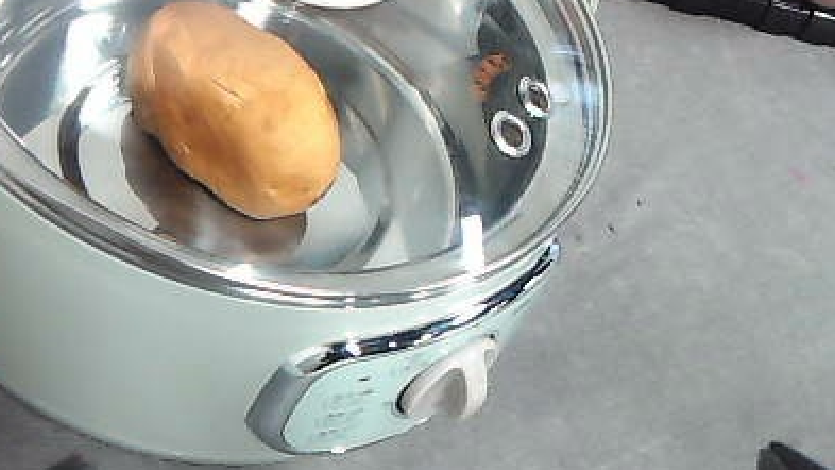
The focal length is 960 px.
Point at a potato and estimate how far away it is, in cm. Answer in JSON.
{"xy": [228, 96], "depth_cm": 35.0}
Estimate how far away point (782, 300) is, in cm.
54.5
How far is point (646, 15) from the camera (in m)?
0.654
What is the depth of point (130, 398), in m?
0.309
